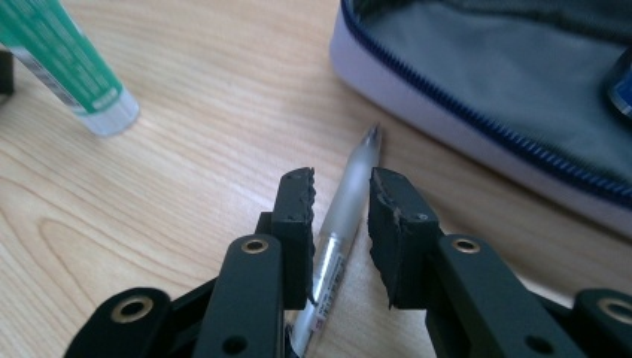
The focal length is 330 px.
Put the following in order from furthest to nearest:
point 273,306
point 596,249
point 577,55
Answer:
1. point 577,55
2. point 596,249
3. point 273,306

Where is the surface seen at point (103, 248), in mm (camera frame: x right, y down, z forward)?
(-82, 27, 125)

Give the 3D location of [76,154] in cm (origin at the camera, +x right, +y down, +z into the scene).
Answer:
(-11.3, -1.1, 15.2)

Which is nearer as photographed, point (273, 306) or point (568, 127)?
point (273, 306)

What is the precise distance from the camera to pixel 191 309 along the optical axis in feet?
0.206

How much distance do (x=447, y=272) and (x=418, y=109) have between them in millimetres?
69

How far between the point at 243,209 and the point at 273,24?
0.122 meters

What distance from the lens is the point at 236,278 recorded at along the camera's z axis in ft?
0.197

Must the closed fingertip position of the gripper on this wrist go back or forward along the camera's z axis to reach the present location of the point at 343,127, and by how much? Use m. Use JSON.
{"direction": "forward", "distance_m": 0.032}

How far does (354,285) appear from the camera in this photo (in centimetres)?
10.8

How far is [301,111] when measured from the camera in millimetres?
152

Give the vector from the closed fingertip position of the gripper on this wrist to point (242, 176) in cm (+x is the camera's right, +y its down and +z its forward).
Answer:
(-3.9, -0.7, 2.3)

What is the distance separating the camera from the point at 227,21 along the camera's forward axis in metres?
0.199

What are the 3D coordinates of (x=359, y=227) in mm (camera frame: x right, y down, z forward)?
(16, 18, 118)

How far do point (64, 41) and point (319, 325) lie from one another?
0.138 m

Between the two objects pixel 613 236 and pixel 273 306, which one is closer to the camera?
pixel 273 306

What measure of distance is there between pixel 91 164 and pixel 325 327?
0.127 meters

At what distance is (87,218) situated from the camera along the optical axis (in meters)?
0.133

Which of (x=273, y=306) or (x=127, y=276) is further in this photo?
(x=127, y=276)

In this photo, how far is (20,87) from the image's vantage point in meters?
0.185

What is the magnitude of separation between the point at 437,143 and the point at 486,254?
7.7 cm

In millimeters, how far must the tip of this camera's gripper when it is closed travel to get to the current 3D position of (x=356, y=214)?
9

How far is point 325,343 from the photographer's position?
9.9cm

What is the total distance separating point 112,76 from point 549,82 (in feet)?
0.622

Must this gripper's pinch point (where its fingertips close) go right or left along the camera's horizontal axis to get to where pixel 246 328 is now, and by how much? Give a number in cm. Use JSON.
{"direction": "left", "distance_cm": 1.9}

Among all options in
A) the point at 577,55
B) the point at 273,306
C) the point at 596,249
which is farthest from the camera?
the point at 577,55

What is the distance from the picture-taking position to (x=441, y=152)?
0.432 feet
